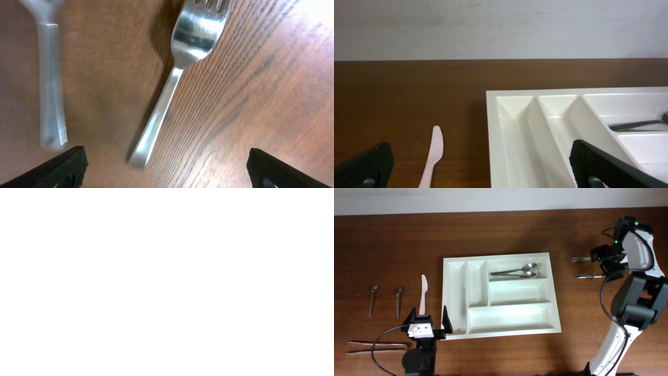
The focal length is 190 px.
Seen from the wrist camera, the knife seen at [432, 160] is offset from the fingertips by 0.08 meters to the left.
Ignoring sideways offset, the knife seen at [432, 160] is ahead of the fingertips along the gripper's axis by 0.13 meters.
Looking through the wrist camera, the vertical separation between the gripper's forward line and the knife seen at [432, 160] is 0.16 meters down.
